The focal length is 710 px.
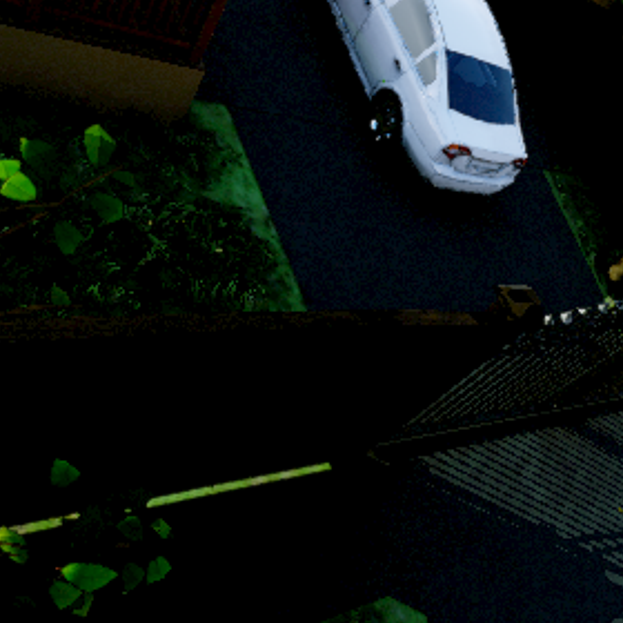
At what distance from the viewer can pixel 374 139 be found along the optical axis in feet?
30.4

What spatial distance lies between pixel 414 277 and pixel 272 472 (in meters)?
3.32

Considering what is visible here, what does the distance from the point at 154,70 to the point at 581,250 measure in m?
6.63

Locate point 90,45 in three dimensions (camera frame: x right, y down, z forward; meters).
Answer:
(-1.66, -2.02, 6.65)

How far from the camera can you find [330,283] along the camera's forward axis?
759cm

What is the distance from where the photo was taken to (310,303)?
731 centimetres

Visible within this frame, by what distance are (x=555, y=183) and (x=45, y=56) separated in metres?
7.55

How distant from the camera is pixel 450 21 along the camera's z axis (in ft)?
29.0

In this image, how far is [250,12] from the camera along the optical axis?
9.44 meters

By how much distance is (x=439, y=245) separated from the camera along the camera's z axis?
29.1 feet

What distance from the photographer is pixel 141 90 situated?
23.5ft

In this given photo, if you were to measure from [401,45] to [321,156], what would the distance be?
165 cm

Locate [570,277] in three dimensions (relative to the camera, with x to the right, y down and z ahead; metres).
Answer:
(3.79, -0.50, 10.12)

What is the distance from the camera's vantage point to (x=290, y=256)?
7518mm

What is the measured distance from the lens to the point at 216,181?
760 cm

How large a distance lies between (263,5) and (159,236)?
13.6 feet

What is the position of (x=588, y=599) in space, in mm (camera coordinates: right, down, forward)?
(2998, 3118, 6957)
